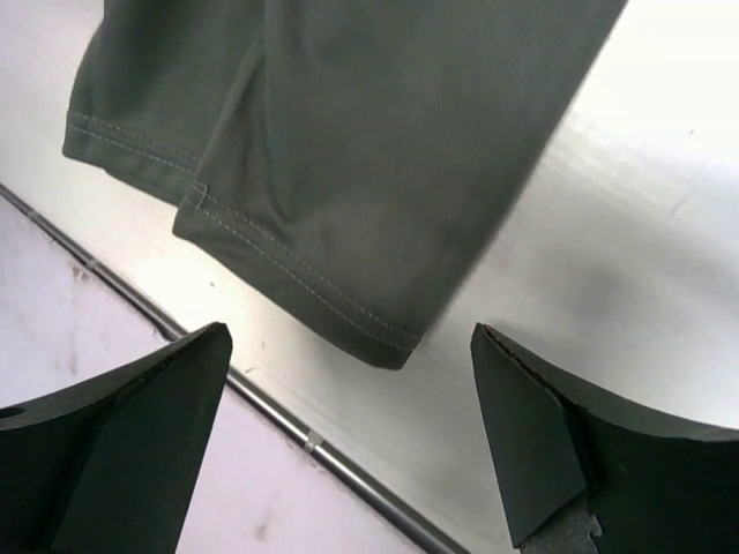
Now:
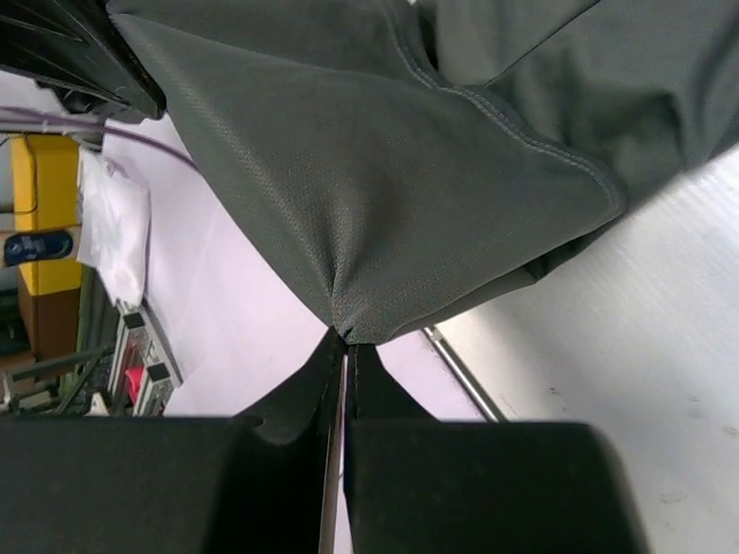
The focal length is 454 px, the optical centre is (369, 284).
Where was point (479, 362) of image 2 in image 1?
[387, 466]
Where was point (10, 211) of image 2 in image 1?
out of view
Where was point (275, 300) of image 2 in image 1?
hidden
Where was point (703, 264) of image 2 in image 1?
[682, 258]
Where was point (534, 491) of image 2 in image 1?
on the gripper
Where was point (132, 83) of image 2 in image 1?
moved
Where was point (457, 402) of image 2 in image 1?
[372, 527]
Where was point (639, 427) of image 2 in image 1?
hidden
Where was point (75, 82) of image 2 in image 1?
moved
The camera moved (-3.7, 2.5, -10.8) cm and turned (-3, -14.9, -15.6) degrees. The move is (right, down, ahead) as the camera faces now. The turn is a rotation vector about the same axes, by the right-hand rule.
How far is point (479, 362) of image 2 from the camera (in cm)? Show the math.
In image 1: (387, 466)
Lens distortion: small
Corrected for the turn = (387, 466) rotated by (3, 14.9, 15.6) degrees = (458, 458)
Parallax in y = 458 - 362 = 96 px
Pixels from centre = 458 - 284 = 174 px
Depth = (focal length * move down - pixels from centre * move ahead) / parallax = (454 * 2.5 - 174 * (-10.8)) / 96 = (1135 - (-1879.2)) / 96 = 3014.2 / 96 = 31.4 cm
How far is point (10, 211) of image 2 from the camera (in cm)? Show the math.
In image 1: out of view, so can't triangulate
Depth: about 291.8 cm
